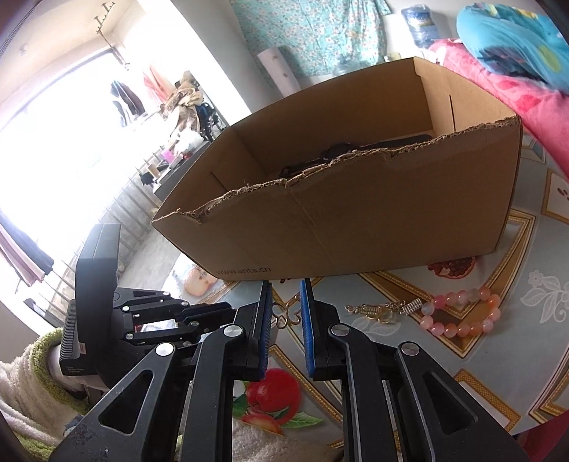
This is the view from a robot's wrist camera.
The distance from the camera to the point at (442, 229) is 0.117m.
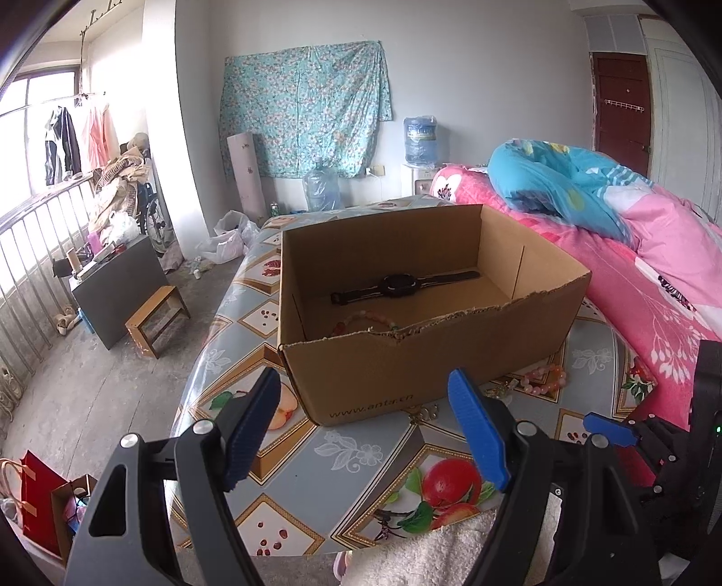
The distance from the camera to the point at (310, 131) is 1.794m.
